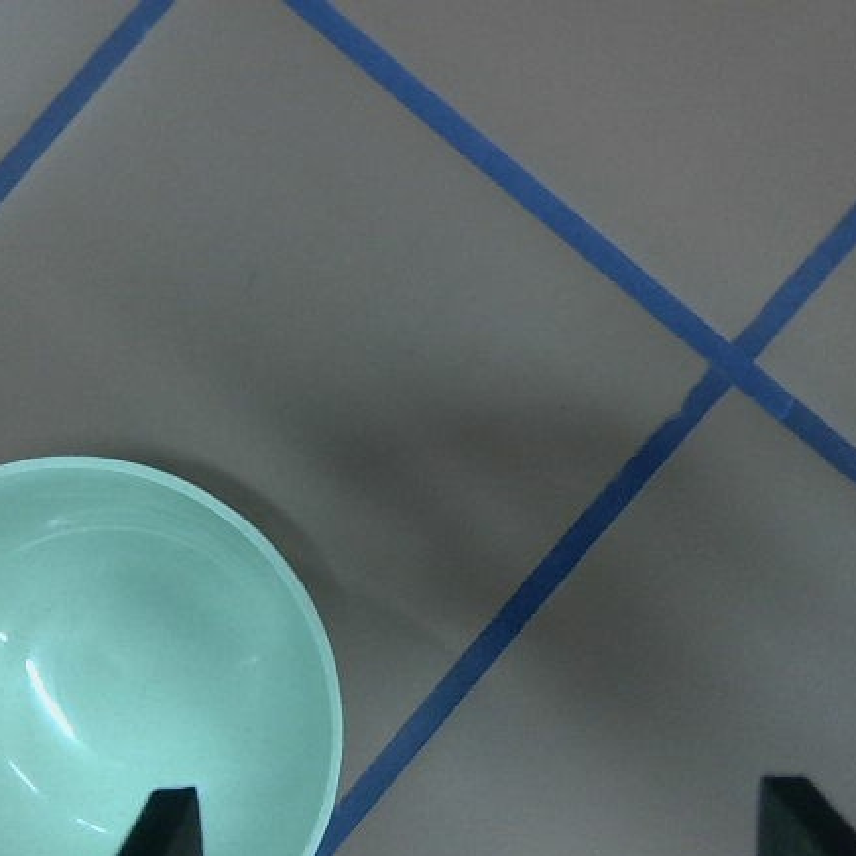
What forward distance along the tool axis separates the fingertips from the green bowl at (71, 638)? 0.143m
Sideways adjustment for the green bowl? 0.124m to the left
